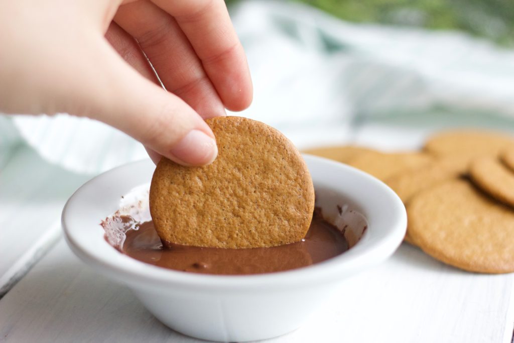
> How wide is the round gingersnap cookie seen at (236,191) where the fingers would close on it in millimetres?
Best guess: 59 mm.
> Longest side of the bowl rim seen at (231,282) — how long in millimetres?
It's 106 mm long.
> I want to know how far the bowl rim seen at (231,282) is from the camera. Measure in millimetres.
I'd say 254 mm.
